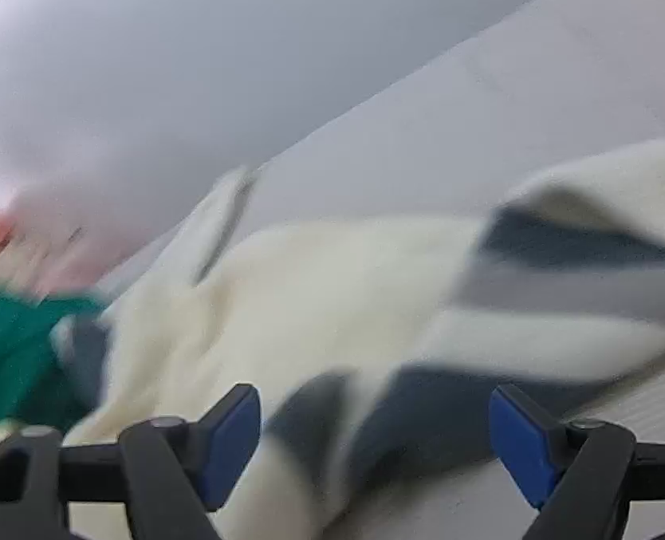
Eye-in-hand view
estimated depth of the point at (297, 118) (centimeters) = 179
depth of the point at (86, 119) (centimeters) = 184
the point at (26, 236) depth beyond the point at (403, 171) (centimeters) = 152
